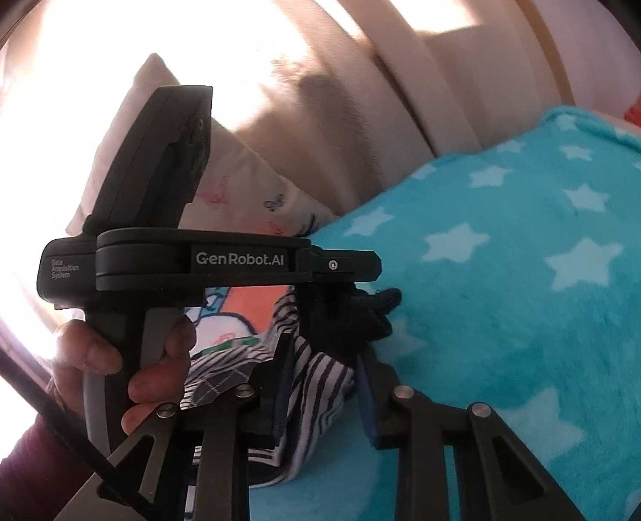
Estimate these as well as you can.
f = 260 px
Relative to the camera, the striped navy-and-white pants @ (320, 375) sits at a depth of 4.4 inches.
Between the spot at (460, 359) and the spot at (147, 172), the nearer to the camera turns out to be the spot at (147, 172).
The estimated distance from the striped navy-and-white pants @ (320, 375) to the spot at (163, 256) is 3.3 inches.
